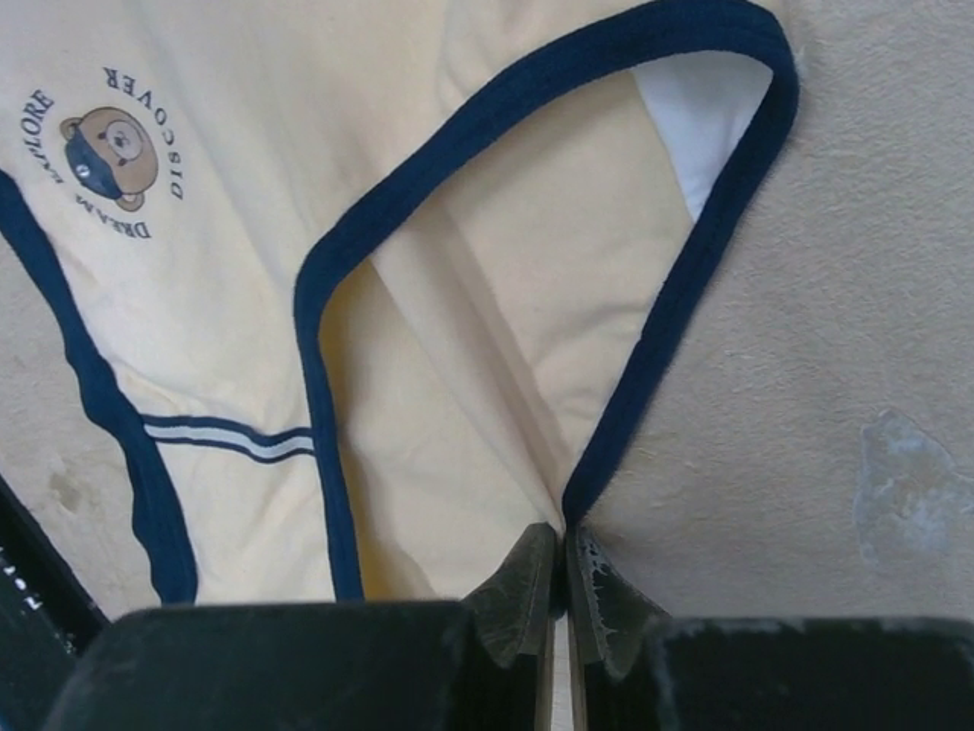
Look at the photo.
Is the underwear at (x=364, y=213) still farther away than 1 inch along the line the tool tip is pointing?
Yep
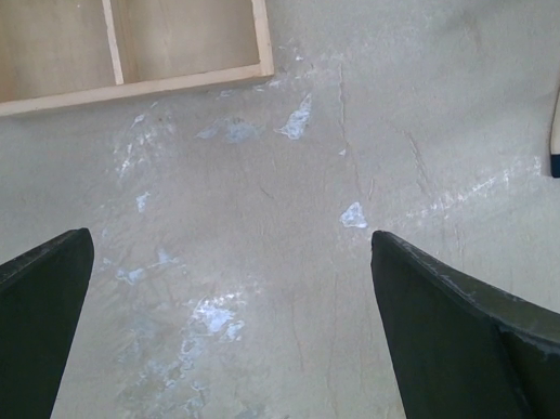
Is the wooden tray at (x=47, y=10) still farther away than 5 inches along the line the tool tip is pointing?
Yep
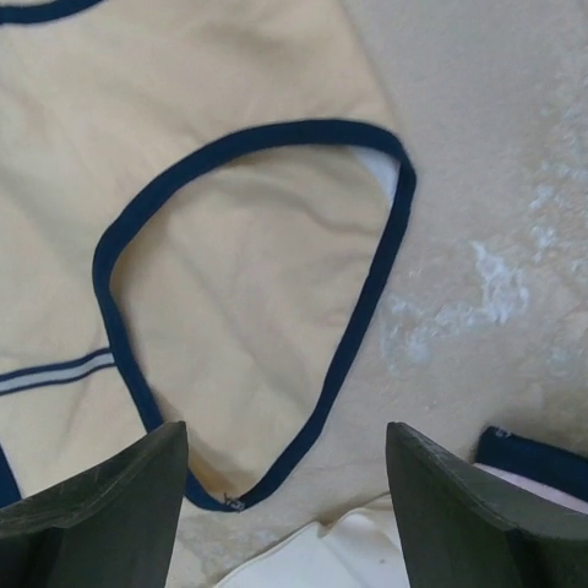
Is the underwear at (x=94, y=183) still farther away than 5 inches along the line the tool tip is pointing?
Nope
